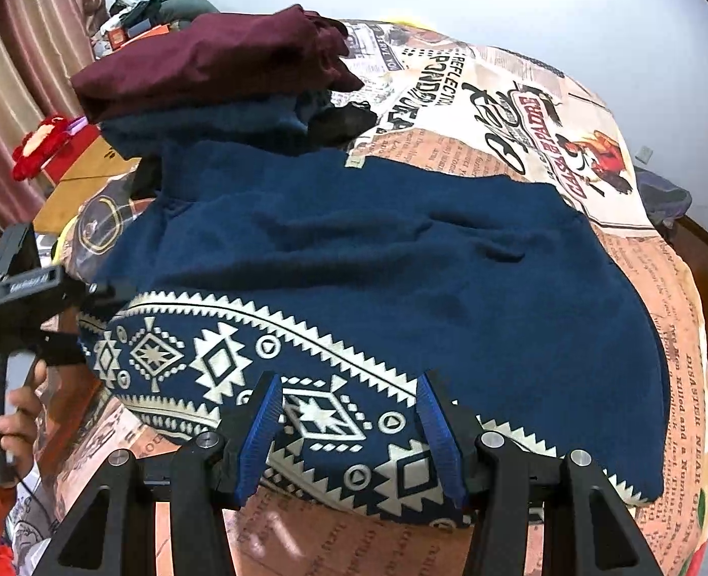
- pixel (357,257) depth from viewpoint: 16.2 cm.
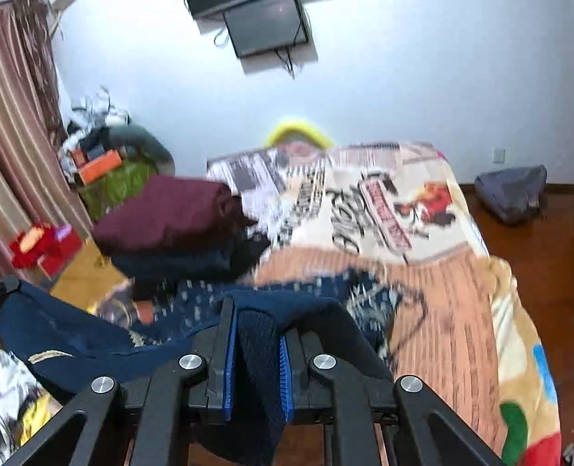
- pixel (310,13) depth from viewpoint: 110.0 cm.
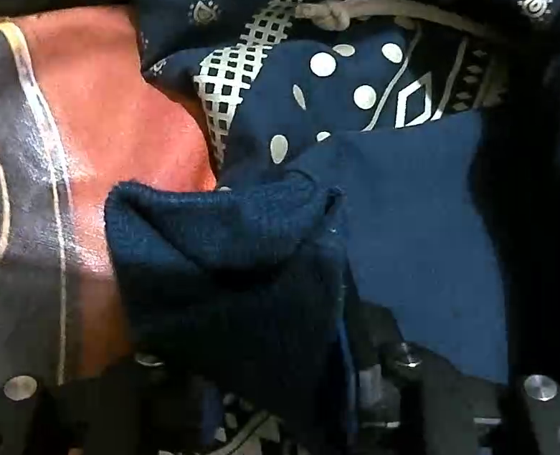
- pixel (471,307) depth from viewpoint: 10.8 cm.
